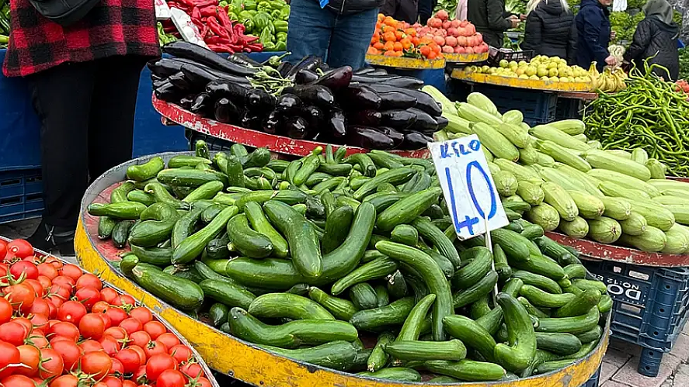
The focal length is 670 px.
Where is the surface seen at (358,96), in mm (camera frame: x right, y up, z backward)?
(69, 476, -3276)

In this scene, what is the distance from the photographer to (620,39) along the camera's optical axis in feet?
41.3

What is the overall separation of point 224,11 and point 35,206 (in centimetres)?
264

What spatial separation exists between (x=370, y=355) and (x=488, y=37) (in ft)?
24.6

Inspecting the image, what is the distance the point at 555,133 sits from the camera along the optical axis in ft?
13.1

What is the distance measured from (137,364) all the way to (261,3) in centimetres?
578

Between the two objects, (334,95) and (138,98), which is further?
(138,98)

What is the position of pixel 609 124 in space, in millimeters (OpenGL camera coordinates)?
(2104, 549, -5243)

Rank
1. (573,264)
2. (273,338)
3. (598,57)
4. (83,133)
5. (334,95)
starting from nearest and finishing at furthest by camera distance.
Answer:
1. (273,338)
2. (573,264)
3. (334,95)
4. (83,133)
5. (598,57)

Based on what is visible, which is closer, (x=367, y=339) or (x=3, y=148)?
(x=367, y=339)

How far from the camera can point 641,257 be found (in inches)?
133

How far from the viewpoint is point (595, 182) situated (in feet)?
11.8

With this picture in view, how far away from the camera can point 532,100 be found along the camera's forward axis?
24.2ft

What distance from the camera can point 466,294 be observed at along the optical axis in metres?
2.02

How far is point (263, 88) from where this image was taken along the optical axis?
10.8 ft

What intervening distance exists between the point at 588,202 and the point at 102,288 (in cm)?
238

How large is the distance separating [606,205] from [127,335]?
2.56m

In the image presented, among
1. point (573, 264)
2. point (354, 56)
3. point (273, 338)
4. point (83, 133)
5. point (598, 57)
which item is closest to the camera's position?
point (273, 338)

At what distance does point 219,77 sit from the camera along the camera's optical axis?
3.40m

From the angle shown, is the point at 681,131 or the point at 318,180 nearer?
the point at 318,180

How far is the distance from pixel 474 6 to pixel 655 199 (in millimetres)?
5505

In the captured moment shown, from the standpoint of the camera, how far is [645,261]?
11.1 ft

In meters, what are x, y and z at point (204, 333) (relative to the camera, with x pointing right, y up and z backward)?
(-0.39, -0.39, -1.88)
